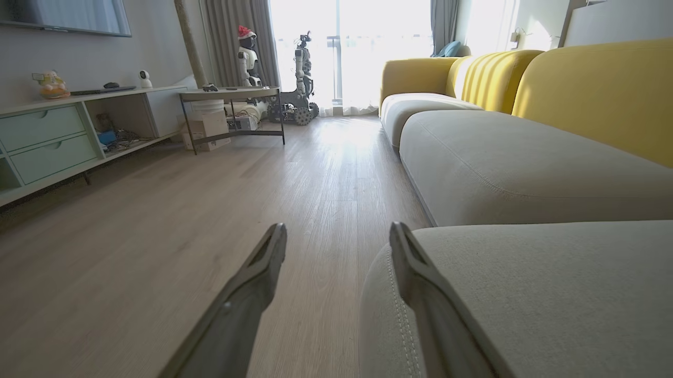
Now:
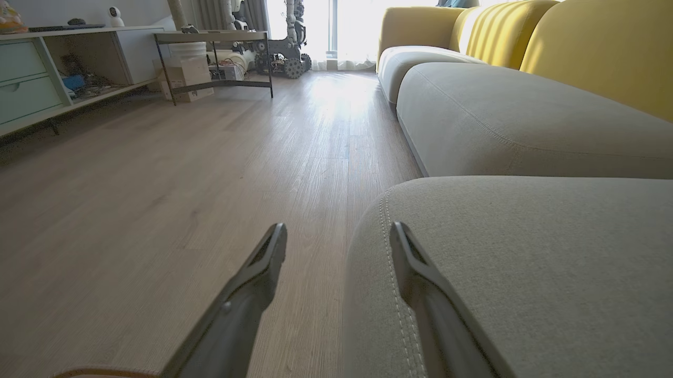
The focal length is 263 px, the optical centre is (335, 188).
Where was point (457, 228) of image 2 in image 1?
[448, 271]
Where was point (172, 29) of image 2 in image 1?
[194, 87]
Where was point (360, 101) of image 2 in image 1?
[365, 144]
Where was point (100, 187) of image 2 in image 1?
[129, 234]
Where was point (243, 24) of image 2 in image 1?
[256, 79]
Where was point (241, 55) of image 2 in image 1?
[255, 106]
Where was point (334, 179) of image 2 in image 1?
[344, 220]
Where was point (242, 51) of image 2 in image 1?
[255, 103]
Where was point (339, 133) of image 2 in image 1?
[348, 176]
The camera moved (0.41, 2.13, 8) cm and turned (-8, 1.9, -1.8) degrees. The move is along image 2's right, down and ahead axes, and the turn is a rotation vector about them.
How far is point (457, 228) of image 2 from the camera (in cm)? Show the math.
Same point in image 1: (448, 271)
Lens distortion: small
Corrected for the turn = (448, 271) rotated by (8, -1.9, 1.8) degrees = (432, 234)
Parallax in x = 432 − 457 = -25 px
Pixels from centre = 432 − 335 = 97 px
Depth = (focal length × move right − pixels from centre × move ahead) ÷ parallax = (263 × 0.41 − 97 × 8) ÷ (-25) = (107.83 − 776) ÷ (-25) = -668.17 ÷ (-25) = 26.7 cm
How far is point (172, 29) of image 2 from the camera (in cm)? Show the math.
Same point in image 1: (194, 87)
Lens distortion: small
Corrected for the turn = (194, 87) rotated by (8, -1.9, 1.8) degrees = (176, 35)
Parallax in y = 35 − 29 = 6 px, too small to triangulate
Depth ≈ 237.6 cm
